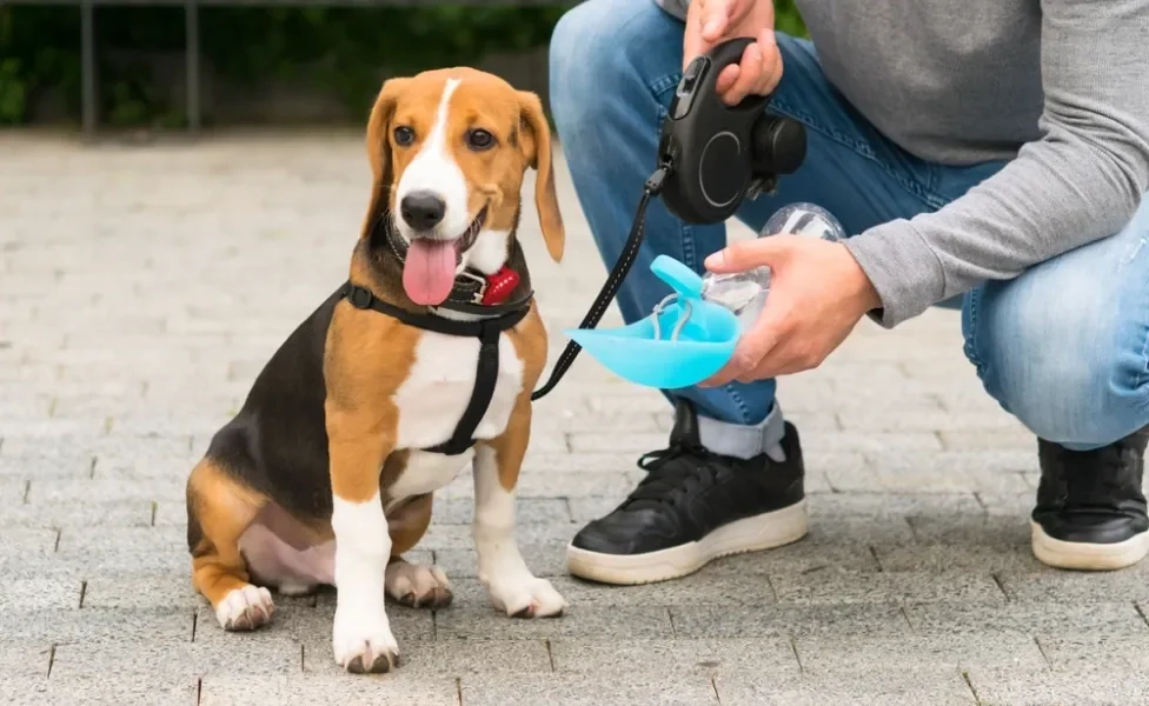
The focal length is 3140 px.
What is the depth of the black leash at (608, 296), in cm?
510.2
